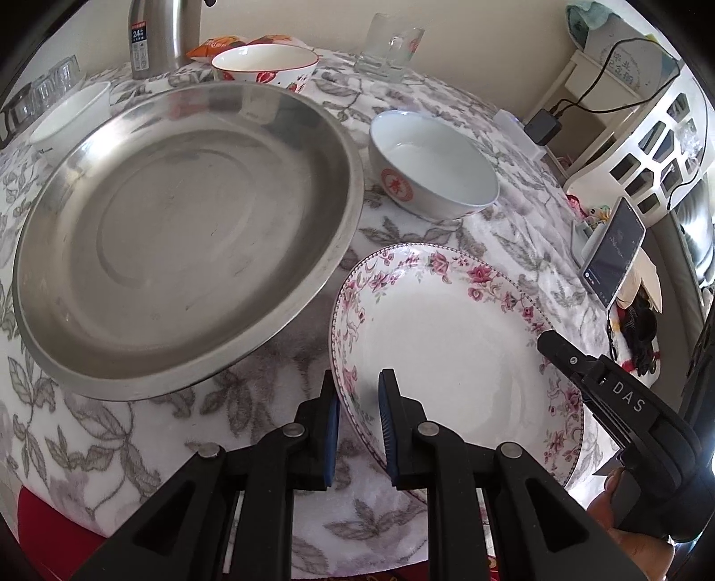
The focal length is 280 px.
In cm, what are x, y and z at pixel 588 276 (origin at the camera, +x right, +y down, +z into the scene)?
(30.0, -4.0, 26.0)

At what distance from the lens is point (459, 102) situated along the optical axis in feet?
1.22

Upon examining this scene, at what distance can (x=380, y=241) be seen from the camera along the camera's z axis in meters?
0.20

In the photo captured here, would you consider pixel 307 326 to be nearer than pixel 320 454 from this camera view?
No

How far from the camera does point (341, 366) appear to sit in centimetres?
11.2

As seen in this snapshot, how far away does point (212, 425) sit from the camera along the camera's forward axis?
126 millimetres

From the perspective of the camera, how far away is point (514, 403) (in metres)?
0.16

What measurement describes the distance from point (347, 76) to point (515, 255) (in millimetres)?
337

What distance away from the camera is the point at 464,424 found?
0.489 feet

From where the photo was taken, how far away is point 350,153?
0.461 feet

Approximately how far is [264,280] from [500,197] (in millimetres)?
279

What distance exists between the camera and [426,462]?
6.9 centimetres

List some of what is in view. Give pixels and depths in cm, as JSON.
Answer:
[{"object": "plate", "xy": [452, 340], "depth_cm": 17.2}, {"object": "pan", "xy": [179, 233], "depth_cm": 13.2}]

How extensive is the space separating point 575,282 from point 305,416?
0.34 meters

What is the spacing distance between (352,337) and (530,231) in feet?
0.86

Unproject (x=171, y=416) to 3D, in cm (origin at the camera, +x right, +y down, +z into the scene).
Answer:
(-10.4, 6.1, 12.0)

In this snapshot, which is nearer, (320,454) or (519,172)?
(320,454)

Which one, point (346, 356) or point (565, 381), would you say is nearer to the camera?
point (346, 356)
